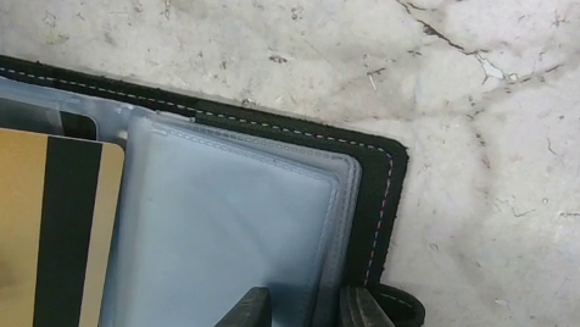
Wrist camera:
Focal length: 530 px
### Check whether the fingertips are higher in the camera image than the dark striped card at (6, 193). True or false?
false

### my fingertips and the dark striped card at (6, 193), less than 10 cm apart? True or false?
true

